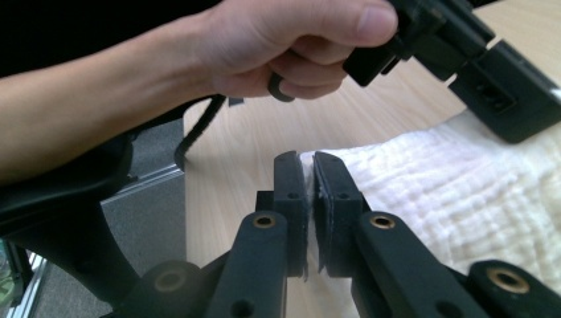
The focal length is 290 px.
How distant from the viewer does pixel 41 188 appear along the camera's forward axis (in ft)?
0.798

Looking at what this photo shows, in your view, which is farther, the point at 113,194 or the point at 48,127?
the point at 113,194

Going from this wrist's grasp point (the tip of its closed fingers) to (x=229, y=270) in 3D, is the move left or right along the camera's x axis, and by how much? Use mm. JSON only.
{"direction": "left", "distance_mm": 18}

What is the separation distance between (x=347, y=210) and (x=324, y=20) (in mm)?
95

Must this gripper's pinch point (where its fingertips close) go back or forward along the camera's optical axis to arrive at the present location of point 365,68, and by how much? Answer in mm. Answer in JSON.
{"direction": "forward", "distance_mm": 40}

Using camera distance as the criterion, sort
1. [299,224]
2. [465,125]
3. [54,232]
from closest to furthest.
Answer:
[299,224]
[465,125]
[54,232]

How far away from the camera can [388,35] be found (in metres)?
0.127

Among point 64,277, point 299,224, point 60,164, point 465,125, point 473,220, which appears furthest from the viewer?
point 64,277

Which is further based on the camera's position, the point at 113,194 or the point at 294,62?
the point at 113,194

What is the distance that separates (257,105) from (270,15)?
22.0 cm

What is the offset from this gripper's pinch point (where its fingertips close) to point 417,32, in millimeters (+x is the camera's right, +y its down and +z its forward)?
(52, -63, 15)

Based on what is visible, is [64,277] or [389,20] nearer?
[389,20]

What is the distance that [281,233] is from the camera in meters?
0.065

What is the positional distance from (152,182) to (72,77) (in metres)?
1.184

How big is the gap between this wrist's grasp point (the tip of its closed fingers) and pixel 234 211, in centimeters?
15.4

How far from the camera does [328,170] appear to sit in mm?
92

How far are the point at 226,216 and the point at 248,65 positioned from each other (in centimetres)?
13.5

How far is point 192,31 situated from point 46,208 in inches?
7.86

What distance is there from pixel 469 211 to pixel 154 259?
3.604 ft

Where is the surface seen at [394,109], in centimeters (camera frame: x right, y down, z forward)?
(12.0, -5.2, 30.1)

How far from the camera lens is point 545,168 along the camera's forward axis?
0.127 meters

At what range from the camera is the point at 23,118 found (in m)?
0.214

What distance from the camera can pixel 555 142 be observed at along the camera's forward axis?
0.138 metres

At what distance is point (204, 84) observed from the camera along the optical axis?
7.79 inches

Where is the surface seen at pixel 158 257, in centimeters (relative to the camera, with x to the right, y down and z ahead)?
(-43.6, 35.4, 102.4)

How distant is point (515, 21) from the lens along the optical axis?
1.199 ft

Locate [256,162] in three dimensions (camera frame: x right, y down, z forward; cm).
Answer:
(-2.4, 0.4, 29.1)
